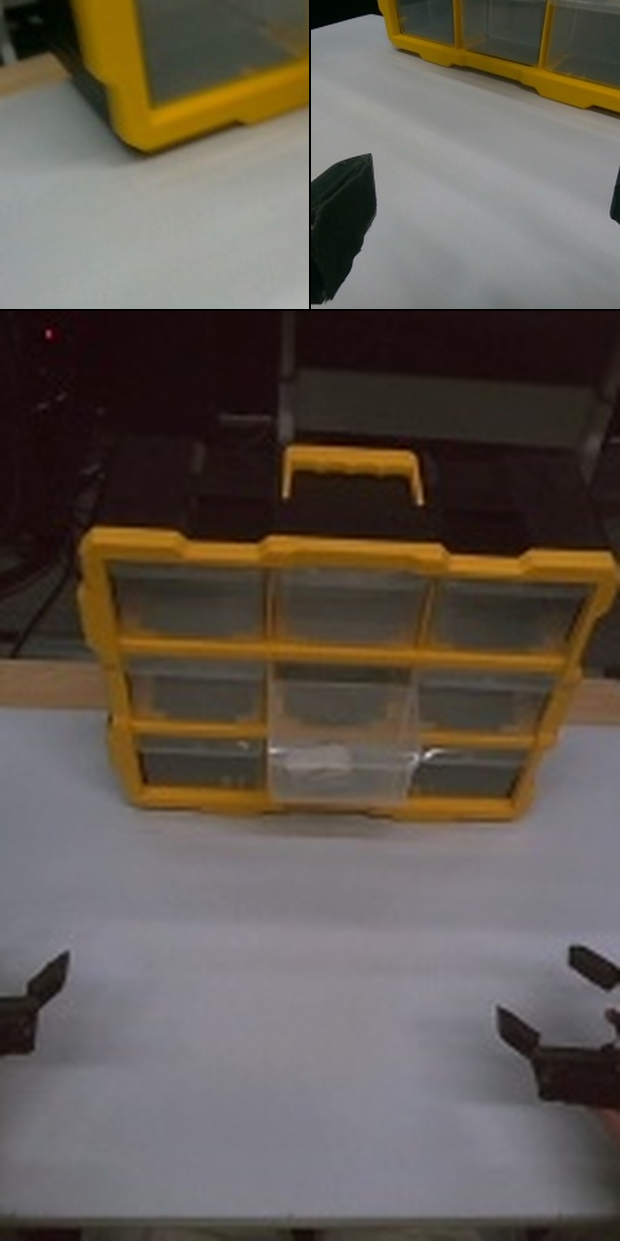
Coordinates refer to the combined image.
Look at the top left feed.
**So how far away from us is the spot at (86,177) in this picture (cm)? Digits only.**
33

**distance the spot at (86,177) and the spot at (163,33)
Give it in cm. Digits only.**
9

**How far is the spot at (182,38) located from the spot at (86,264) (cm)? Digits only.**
13

